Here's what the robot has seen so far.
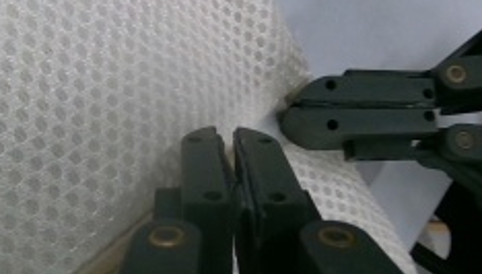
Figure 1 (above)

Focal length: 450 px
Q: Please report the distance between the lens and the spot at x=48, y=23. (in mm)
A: 104
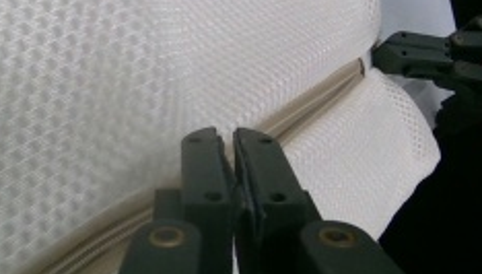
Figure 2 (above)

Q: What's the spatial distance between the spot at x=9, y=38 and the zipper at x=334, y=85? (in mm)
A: 179
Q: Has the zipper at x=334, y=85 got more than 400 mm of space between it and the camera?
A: No
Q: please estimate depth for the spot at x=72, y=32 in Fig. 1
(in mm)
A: 109
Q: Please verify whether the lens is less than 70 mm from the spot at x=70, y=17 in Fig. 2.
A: No
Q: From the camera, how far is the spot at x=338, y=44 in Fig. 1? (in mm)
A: 197
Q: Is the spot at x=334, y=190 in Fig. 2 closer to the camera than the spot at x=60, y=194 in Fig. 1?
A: No
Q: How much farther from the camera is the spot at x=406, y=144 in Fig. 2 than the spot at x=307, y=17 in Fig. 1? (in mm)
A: 97
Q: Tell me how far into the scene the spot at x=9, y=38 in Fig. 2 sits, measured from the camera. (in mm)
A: 112
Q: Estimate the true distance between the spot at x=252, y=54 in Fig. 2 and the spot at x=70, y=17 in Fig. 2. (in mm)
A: 97
